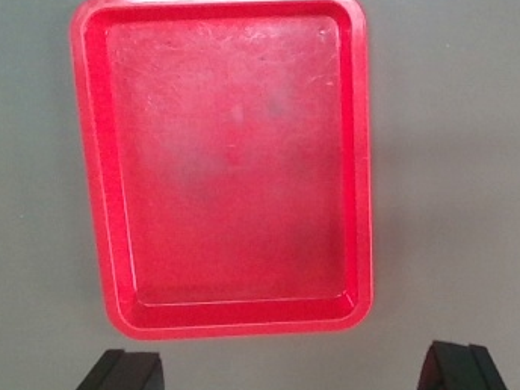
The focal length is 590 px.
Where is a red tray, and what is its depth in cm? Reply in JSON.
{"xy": [224, 103], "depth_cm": 56.1}
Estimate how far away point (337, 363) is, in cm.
62.9
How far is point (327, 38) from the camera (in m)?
0.551
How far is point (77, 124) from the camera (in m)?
0.563
